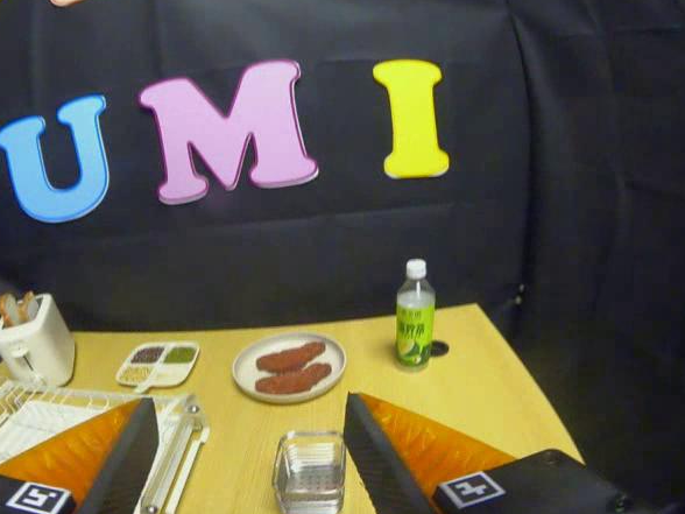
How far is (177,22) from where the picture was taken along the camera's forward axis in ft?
2.079

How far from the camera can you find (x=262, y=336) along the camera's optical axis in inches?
30.72

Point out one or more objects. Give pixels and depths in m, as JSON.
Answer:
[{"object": "wooden table", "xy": [498, 399], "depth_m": 0.526}, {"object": "green-labelled bottle", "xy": [415, 316], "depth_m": 0.582}, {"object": "small divided tray", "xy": [157, 364], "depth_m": 0.664}]

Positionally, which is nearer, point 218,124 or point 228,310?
point 218,124

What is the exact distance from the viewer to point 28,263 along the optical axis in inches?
29.58

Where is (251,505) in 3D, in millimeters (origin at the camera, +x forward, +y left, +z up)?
(373, 90, -359)

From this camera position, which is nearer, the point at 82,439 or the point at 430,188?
the point at 82,439

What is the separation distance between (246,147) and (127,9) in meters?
0.496

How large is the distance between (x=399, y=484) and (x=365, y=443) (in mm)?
32

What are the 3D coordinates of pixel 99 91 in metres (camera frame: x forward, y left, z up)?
(0.651, 0.519, 0.436)

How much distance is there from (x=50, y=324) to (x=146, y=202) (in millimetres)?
379

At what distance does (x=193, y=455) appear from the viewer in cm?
44.5

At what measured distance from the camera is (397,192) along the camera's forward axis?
2.827ft

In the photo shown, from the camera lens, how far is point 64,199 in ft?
2.352

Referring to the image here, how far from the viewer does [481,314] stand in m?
0.769

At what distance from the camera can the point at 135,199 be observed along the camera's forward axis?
75.5 centimetres

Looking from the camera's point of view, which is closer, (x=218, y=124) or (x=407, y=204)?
(x=218, y=124)

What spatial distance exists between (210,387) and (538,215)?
0.909 metres
